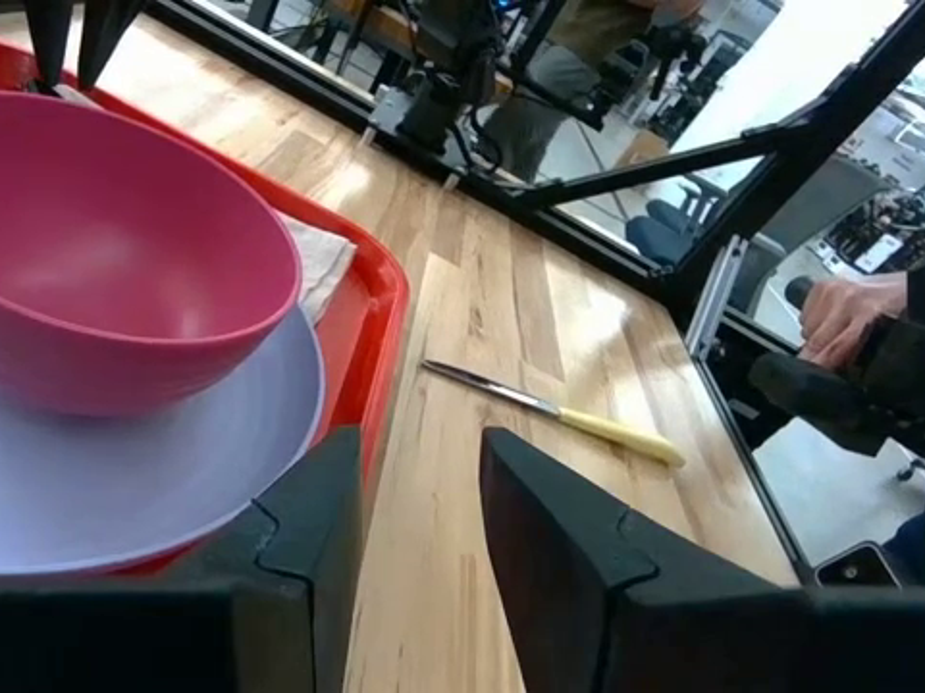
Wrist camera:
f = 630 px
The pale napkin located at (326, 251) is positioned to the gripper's left.
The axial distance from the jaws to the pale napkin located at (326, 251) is 14 inches.
